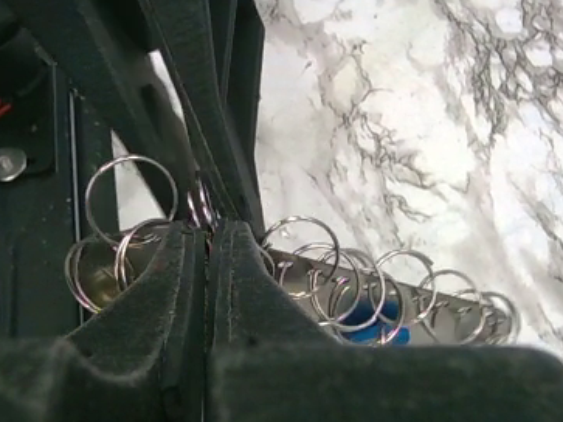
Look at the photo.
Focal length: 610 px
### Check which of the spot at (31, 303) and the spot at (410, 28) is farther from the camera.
spot at (410, 28)

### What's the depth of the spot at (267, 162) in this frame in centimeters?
45.7

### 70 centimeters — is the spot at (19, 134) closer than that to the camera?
yes

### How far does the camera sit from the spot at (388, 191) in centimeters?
44.9

